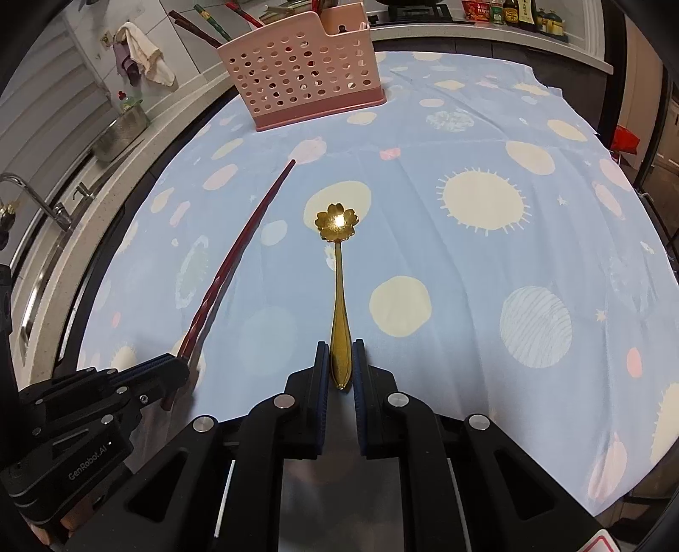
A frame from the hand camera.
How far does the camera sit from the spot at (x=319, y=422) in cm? 7.4
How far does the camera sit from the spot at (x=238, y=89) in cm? 25.9
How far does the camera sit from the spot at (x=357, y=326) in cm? 13.9
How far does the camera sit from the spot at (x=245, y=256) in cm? 18.9
